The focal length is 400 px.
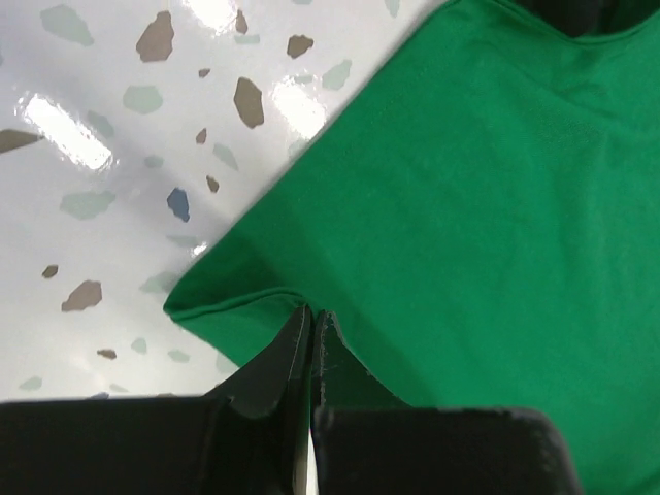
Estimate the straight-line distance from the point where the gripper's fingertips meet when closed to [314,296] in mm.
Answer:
76

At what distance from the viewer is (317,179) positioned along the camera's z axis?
7.82 inches

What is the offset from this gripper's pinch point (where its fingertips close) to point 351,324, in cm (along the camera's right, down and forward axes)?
(1.7, 1.9, 8.8)

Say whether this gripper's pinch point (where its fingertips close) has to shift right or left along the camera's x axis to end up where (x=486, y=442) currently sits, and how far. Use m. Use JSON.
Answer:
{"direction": "right", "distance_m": 0.020}

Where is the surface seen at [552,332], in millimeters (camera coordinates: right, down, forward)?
(158, 60, 293)

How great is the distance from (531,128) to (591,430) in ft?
0.967

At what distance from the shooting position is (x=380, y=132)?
20.0 centimetres

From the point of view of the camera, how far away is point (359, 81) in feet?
0.619

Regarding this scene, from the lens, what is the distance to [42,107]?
0.155m

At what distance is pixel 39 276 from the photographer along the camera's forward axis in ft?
0.580

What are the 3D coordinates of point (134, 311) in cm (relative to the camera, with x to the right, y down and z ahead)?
(-9.9, 3.0, 19.6)

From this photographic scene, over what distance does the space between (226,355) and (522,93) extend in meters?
0.213

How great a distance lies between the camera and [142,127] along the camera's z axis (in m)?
0.168

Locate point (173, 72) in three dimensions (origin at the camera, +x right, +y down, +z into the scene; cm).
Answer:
(-6.7, -7.4, 16.5)

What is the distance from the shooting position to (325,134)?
0.192m

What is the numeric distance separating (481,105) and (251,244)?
139 mm

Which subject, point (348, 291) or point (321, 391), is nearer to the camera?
point (321, 391)

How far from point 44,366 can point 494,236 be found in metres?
0.252

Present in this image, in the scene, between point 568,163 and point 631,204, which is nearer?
point 568,163

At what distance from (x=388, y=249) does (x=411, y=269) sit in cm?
2.2

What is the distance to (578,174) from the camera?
24.5 cm

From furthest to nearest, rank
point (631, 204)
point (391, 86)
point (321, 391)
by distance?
point (631, 204) > point (391, 86) > point (321, 391)

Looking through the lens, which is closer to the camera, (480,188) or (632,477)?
(480,188)

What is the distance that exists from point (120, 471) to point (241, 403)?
4.0cm

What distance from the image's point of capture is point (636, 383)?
35.4 cm

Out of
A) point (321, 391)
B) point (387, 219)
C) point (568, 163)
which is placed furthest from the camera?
point (568, 163)

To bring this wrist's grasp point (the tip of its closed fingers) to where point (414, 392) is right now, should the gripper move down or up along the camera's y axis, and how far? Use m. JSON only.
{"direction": "down", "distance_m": 0.072}
